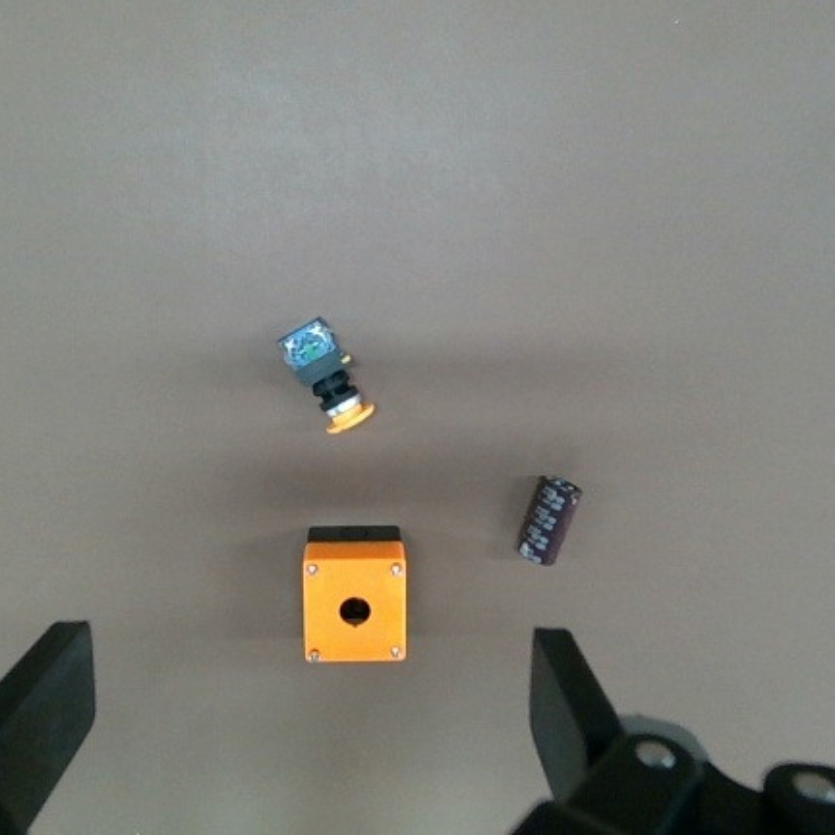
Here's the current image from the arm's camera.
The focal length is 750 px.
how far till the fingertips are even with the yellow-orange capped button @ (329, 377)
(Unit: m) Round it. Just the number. 0.37
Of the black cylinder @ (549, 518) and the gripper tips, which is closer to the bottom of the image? the gripper tips
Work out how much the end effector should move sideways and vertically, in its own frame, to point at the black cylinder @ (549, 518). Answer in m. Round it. 0.15 to the right / 0.09 down
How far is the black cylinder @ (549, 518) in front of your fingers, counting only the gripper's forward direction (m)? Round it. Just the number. 0.38
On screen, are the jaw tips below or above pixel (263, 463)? below
